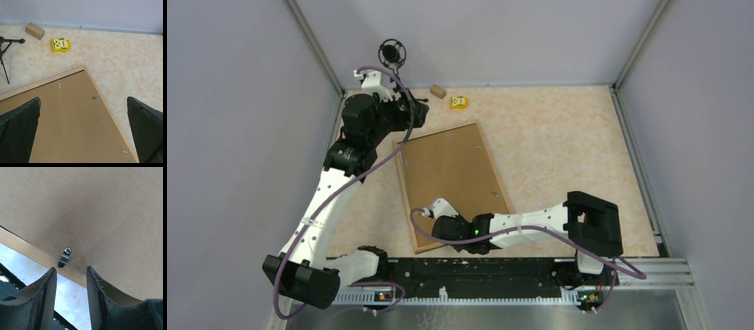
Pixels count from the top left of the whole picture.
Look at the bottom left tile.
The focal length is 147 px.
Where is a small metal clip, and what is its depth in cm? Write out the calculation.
Location: (64, 257)
Edges: (60, 267), (69, 247)
Size in pixels = sqrt((69 - 60)**2 + (267 - 247)**2) = 22 px
Physical size ~ 2.4 cm
Depth = focal length * physical size / size in pixels = 147 * 2.4 / 22 = 16.0 cm
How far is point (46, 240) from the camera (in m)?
0.154
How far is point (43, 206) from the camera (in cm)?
14.7
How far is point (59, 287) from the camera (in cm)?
18.3
